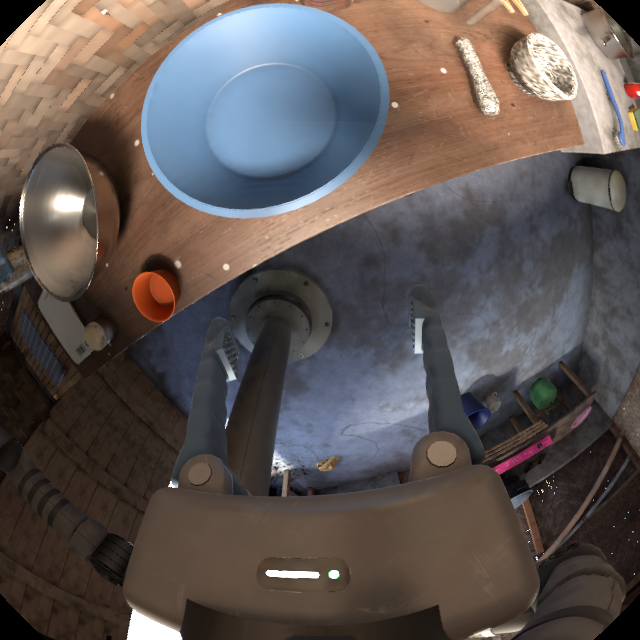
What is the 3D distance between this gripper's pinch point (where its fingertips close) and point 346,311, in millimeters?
1147

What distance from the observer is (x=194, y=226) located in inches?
13.79

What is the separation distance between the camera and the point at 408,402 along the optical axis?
5.421 feet

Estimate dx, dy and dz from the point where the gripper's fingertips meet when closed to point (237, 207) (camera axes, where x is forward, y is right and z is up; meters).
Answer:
(0.078, -0.092, 0.126)

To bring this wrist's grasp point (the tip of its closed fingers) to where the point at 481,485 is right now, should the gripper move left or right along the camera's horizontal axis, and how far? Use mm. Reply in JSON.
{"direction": "right", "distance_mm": 37}

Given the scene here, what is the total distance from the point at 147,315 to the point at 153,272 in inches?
3.32

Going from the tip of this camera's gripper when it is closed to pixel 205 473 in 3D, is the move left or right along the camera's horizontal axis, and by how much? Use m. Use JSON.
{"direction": "left", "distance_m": 0.037}

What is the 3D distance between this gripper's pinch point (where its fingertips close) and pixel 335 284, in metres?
1.085

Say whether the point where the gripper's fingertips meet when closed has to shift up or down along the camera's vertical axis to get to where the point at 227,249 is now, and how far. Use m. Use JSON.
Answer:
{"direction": "up", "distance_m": 0.111}

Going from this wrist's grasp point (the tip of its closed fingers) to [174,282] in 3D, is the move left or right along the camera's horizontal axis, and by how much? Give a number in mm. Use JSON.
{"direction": "left", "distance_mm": 243}

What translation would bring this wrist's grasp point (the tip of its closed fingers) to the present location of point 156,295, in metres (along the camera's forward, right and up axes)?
(0.224, -0.302, 0.045)

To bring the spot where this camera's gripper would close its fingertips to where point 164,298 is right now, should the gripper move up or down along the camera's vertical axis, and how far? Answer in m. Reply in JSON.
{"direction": "up", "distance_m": 0.040}

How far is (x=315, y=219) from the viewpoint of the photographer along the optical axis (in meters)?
0.352

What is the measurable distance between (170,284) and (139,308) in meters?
0.087

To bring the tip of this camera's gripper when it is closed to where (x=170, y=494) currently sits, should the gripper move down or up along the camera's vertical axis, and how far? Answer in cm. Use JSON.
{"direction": "down", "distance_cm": 4.9}

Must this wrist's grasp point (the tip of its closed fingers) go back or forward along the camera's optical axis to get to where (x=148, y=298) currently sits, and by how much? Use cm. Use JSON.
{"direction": "forward", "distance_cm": 21.4}

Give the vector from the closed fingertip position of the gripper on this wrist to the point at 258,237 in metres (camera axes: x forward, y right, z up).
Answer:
(0.187, -0.093, 0.125)

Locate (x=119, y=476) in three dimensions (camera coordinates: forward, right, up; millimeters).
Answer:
(949, -1172, -914)

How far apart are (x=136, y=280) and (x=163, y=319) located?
84mm

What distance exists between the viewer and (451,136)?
0.926 ft
